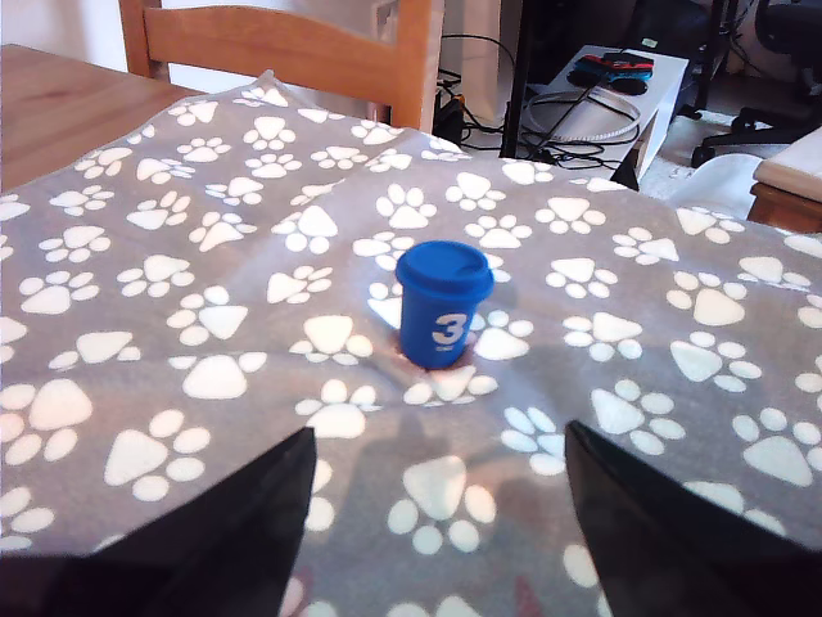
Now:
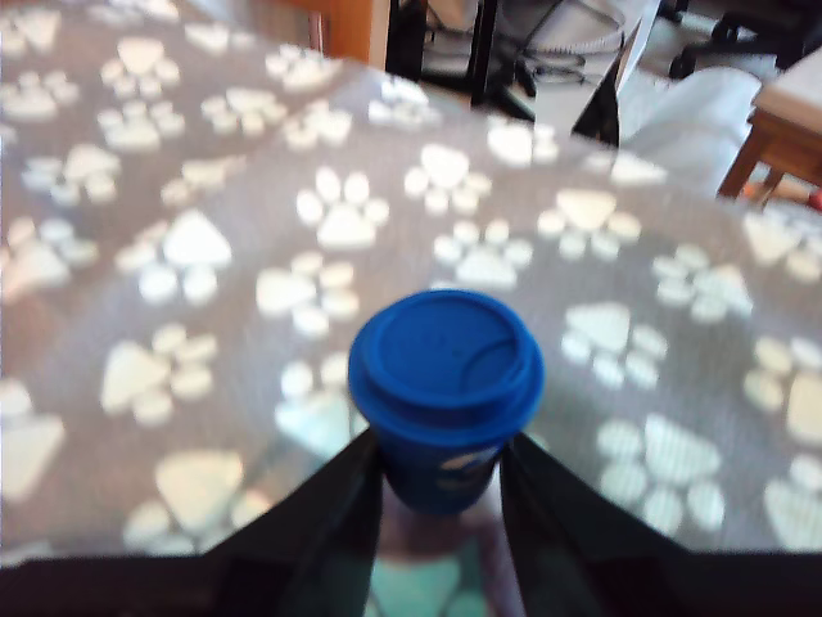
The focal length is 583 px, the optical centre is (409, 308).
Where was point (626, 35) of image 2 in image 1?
[641, 127]
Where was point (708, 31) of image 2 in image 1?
[727, 125]
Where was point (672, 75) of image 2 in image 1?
[694, 164]
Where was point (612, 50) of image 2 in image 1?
[628, 140]
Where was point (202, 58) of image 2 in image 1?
[309, 128]
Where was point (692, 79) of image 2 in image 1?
[709, 164]
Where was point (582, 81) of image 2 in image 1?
[601, 166]
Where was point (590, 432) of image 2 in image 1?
[559, 319]
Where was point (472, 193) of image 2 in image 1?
[491, 200]
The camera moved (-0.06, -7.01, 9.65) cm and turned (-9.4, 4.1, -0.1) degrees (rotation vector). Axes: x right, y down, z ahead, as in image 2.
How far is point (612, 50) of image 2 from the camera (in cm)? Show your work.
Same point in image 1: (628, 140)
Lens distortion: small
Without the rotation = (628, 140) rotated by (9.4, -4.1, 0.1) degrees = (594, 36)
Parallax in x = 594 - 612 = -18 px
Pixels from centre = 594 - 409 = 185 px
Depth = (focal length * move right - pixels from centre * move ahead) / parallax = (583 * (-0.06) - 185 * 9.65) / (-18) = (-34.98 - 1785.25) / (-18) = -1820.23 / (-18) = 101.1 cm
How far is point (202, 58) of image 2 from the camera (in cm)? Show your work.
Same point in image 1: (309, 128)
Lens distortion: small
Without the rotation = (309, 128) rotated by (9.4, -4.1, 0.1) degrees = (257, 12)
Parallax in x = 257 - 202 = 55 px
Pixels from centre = 257 - 409 = -152 px
Depth = (focal length * move right - pixels from centre * move ahead) / parallax = (583 * (-0.06) - (-152) * 9.65) / 55 = (-34.98 - (-1466.8)) / 55 = 1431.82 / 55 = 26.0 cm
